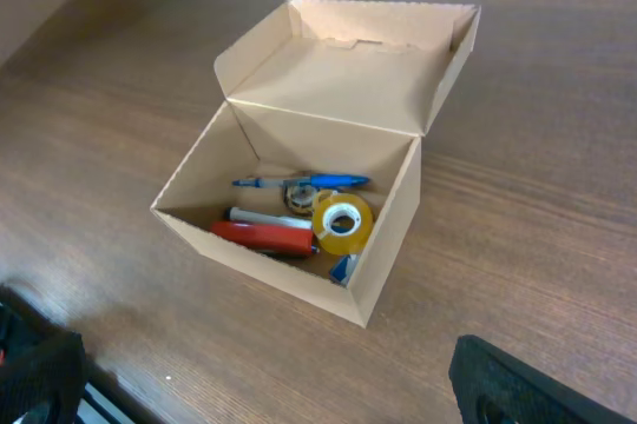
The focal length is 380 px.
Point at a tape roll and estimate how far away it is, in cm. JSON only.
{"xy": [342, 205], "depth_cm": 35.7}
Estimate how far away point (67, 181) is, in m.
0.56
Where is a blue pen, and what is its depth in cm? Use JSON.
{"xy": [319, 180], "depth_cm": 38.4}
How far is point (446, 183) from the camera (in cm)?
37.0
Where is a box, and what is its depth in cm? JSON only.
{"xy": [337, 74], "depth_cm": 36.9}
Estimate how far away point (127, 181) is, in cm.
51.3
